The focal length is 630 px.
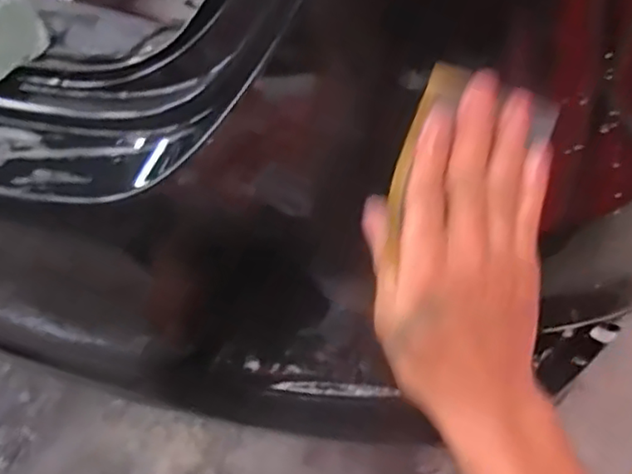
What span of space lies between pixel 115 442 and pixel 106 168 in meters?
0.683

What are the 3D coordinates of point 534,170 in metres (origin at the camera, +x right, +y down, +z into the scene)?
(0.124, -0.038, 0.353)

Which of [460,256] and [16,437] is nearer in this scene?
[460,256]

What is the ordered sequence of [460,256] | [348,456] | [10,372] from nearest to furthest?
[460,256], [348,456], [10,372]

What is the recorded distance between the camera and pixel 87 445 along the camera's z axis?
3.174ft

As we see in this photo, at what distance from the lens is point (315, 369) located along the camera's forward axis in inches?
22.64

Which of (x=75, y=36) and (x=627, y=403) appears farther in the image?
(x=627, y=403)

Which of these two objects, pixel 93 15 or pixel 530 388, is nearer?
pixel 530 388

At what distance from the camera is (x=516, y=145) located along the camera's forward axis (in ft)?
1.142

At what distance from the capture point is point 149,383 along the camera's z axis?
596 mm

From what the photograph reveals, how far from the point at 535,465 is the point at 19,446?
2.941ft

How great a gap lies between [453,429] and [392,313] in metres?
0.069

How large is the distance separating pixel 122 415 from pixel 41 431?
12.9 cm

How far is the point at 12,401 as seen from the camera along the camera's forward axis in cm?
104.2

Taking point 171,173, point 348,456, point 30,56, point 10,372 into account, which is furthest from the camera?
point 10,372

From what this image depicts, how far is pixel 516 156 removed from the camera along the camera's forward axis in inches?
13.76

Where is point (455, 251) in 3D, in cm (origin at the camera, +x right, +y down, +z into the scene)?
(7.5, 0.8, 33.6)

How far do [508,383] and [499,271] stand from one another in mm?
59

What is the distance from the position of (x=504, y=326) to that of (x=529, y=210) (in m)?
0.068

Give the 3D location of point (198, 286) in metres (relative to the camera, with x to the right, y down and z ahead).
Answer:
(-0.104, 0.044, 0.567)

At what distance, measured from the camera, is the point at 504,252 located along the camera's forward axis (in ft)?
1.134

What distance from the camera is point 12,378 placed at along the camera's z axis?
1064mm

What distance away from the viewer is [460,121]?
1.134 feet
